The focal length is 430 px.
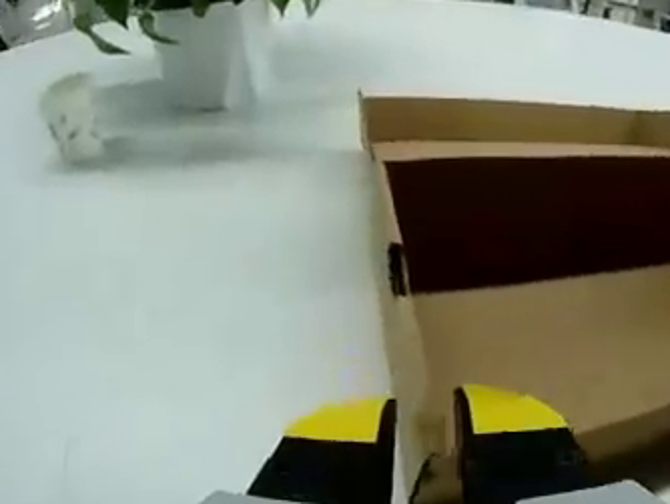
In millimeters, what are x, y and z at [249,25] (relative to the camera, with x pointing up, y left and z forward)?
(231, 98, 395)

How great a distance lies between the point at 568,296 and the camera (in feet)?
0.82

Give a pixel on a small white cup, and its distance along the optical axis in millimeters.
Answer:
(77, 117), 371 millimeters

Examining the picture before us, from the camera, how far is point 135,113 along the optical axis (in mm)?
473

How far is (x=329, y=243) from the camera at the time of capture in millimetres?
302

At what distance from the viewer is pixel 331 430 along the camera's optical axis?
91 millimetres

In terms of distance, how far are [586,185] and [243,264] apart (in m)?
0.23

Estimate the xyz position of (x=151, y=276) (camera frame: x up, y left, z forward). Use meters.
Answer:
(-0.020, 0.135, 0.289)

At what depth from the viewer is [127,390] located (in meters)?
0.23

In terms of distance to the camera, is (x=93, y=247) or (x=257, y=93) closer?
(x=93, y=247)

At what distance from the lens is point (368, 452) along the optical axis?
81mm

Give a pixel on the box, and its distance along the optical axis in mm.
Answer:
(600, 286), 251 mm

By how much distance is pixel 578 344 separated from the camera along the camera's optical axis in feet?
0.73

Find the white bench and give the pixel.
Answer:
(57, 344)

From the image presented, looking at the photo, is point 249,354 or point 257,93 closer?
point 249,354

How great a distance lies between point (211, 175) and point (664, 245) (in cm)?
38.9

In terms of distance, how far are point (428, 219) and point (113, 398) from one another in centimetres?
22.0

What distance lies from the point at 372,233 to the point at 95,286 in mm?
215

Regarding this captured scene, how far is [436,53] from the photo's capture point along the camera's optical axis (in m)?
0.56

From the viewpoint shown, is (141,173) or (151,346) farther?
(141,173)
